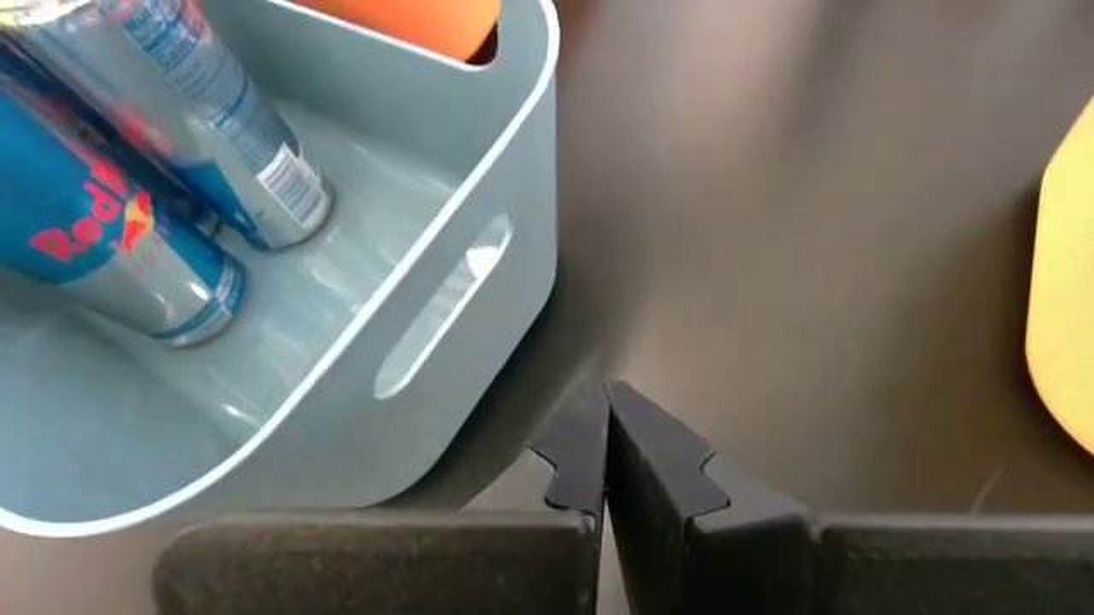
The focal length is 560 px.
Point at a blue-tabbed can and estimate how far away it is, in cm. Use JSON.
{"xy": [93, 240], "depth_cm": 20.7}
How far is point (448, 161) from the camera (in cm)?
27.4
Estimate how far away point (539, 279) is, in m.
0.219
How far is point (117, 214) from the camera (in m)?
0.213
